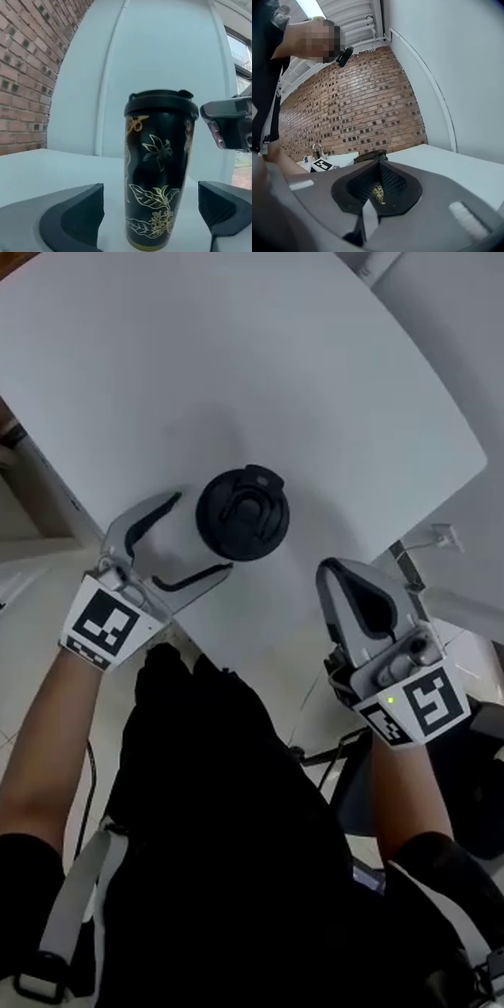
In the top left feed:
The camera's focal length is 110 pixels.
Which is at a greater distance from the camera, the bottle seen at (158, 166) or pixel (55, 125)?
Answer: pixel (55, 125)
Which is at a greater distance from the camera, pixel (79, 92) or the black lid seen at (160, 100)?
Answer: pixel (79, 92)
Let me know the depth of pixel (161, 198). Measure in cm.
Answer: roughly 8 centimetres
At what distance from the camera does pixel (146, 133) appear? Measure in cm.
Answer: roughly 9 centimetres
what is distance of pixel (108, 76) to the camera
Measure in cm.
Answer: roughly 67 centimetres
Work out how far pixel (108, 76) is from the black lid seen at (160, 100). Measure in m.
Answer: roughly 0.67 metres
